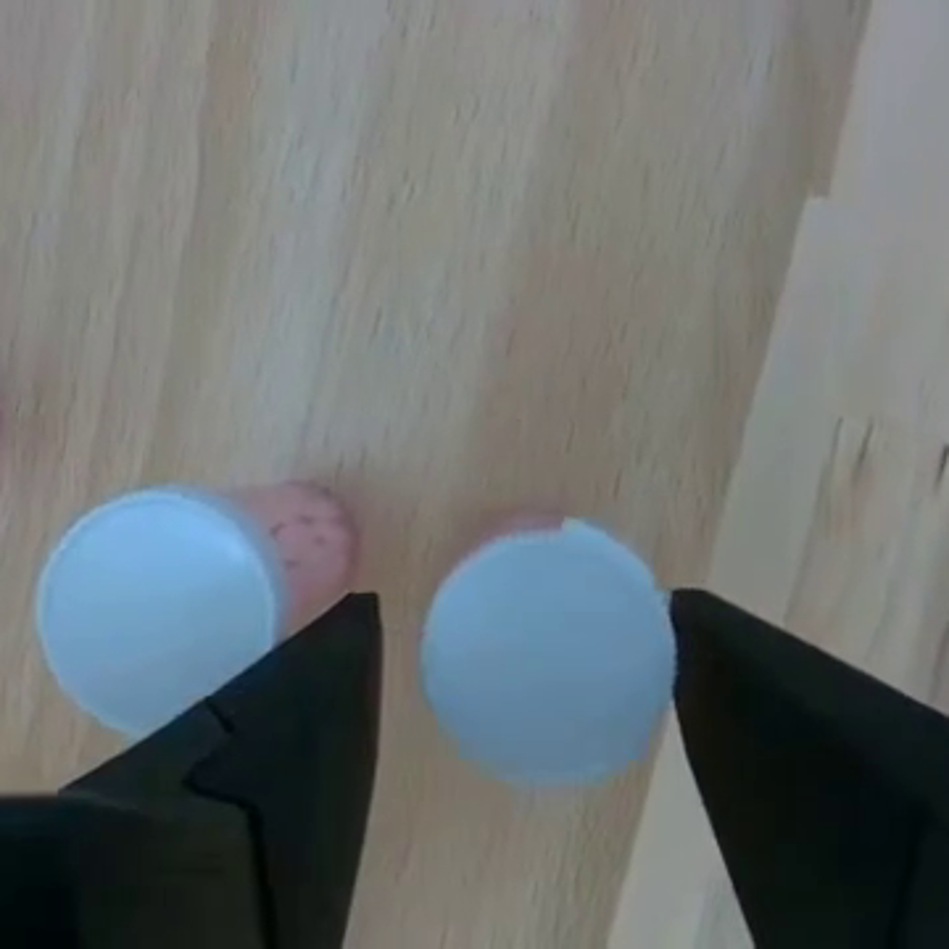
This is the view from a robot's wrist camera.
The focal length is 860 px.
- Looking at the pink bottle, how wide is it, in metres? Leave out the unit.
= 0.025
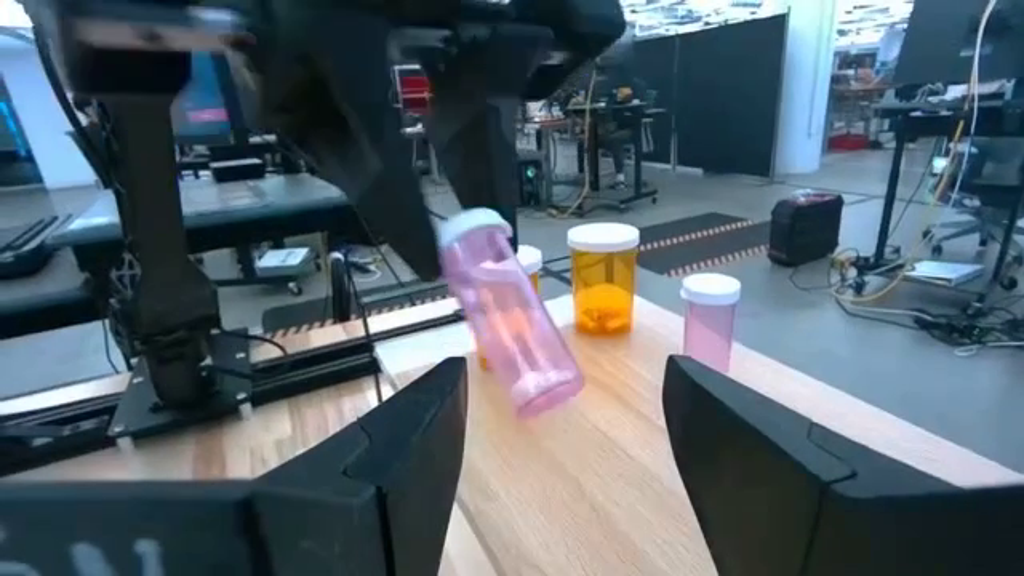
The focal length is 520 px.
- Looking at the orange bottle, how wide is it, in metres? Leave out the unit.
= 0.039
